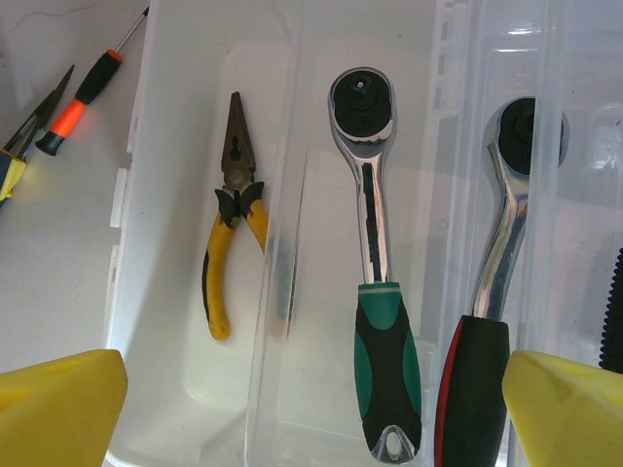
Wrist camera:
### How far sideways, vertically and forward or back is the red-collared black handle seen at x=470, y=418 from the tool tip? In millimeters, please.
right: 54 millimeters / down: 44 millimeters / forward: 20 millimeters

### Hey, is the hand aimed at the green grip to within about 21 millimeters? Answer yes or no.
no

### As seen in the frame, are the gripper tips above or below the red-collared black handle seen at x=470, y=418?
above

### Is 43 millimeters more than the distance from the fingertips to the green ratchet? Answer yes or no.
no

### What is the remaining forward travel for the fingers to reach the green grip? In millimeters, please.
36 millimeters

